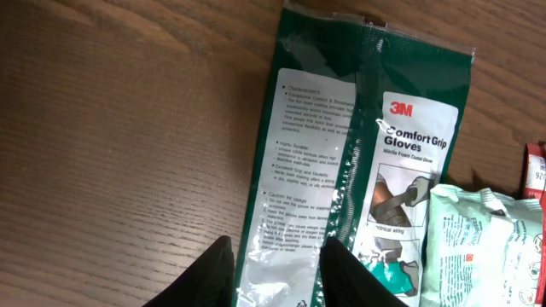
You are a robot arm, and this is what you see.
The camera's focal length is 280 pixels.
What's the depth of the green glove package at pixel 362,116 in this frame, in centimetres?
about 17.7 centimetres
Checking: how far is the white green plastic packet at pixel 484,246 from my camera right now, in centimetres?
about 18.3 centimetres
